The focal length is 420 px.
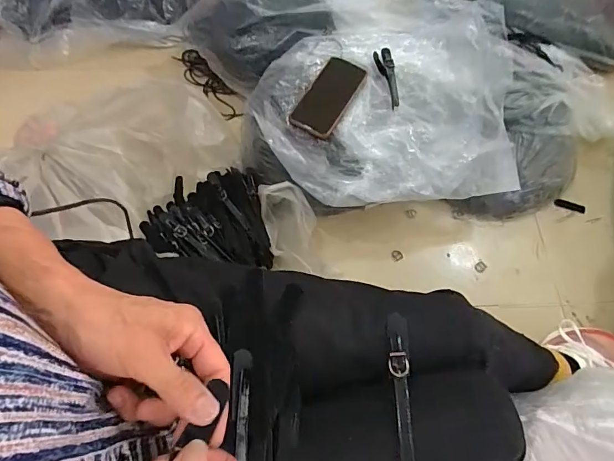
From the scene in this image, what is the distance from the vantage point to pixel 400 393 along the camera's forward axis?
36.7cm

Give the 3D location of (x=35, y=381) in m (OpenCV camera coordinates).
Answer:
(-0.119, 0.066, 0.184)

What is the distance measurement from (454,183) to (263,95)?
1.219 ft

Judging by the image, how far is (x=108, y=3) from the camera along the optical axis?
1026mm

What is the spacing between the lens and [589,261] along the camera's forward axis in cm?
85.6

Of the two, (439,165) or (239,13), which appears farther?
(239,13)

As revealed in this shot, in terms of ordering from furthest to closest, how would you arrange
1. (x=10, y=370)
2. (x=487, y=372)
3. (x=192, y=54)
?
(x=192, y=54) → (x=487, y=372) → (x=10, y=370)

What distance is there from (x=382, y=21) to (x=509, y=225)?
1.632ft

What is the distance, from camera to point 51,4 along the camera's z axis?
102.7cm

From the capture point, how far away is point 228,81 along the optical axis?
0.943 meters

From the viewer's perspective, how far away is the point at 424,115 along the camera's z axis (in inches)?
28.90

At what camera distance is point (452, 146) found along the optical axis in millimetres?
711

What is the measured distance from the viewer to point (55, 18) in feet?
3.320

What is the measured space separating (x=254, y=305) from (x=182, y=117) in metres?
0.517

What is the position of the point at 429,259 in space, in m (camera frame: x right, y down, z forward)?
(0.241, 0.056, 0.829)

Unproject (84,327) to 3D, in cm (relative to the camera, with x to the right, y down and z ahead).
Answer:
(-12.1, 5.3, 22.9)

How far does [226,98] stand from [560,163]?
725mm

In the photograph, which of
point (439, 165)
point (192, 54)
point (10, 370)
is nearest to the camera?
point (10, 370)

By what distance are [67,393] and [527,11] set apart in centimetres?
120.7

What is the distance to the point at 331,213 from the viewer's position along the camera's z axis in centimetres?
85.3

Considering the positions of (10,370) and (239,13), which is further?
(239,13)

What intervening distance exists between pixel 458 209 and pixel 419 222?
91mm

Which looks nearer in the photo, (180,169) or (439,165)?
(439,165)
